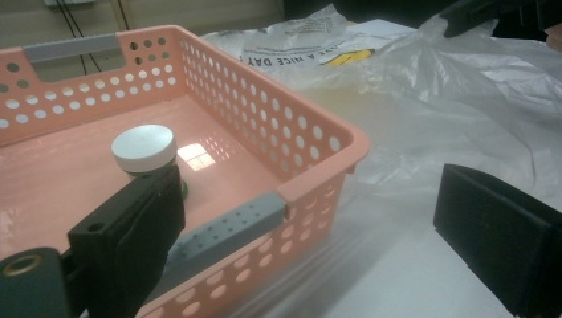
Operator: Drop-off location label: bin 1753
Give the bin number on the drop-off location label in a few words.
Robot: Bin 1753
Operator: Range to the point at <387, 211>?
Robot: 224 mm
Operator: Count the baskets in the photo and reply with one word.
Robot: One
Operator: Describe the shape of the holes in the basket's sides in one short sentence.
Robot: The holes are round.
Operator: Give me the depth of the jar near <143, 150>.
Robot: 190 mm
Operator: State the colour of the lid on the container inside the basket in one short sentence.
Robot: The lid is white.
